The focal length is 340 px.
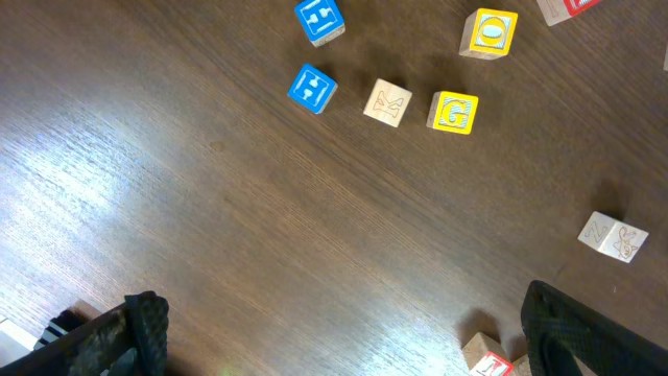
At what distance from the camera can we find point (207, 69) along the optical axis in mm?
312

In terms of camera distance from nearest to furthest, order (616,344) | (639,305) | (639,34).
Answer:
(616,344) → (639,34) → (639,305)

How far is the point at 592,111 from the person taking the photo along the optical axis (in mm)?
294

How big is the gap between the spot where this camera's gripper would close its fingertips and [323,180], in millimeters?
235

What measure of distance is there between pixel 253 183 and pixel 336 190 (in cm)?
8.2

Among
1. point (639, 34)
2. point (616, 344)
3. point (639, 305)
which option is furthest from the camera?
point (639, 305)

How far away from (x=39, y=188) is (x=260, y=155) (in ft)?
0.799

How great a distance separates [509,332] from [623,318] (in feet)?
0.362

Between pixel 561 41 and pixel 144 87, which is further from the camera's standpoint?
pixel 144 87

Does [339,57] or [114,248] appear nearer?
[339,57]

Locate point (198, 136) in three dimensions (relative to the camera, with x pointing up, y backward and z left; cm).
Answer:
(5.0, -32.6, 13.1)

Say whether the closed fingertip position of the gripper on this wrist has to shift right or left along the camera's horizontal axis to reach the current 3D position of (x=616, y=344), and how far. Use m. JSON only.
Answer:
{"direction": "right", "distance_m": 0.053}

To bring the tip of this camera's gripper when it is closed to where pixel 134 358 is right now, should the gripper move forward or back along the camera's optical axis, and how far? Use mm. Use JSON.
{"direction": "back", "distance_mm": 21}

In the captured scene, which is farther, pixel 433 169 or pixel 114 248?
pixel 114 248

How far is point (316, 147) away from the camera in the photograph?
0.320m

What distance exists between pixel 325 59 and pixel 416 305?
0.258 meters

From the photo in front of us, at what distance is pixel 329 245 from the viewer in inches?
13.44

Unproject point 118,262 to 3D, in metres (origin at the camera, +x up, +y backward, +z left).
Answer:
(-0.080, -0.365, 0.235)

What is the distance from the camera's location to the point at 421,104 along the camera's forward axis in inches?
11.98

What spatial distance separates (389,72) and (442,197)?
125 mm

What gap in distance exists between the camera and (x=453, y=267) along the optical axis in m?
0.336

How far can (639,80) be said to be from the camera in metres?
0.287

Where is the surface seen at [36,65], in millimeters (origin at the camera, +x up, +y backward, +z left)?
(119, -324, 289)

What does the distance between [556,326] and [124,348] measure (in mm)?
95

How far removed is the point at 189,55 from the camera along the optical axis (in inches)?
12.22

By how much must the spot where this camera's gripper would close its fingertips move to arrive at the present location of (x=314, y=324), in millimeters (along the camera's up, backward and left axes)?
(-112, -268, 21)

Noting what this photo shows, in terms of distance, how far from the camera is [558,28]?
282mm
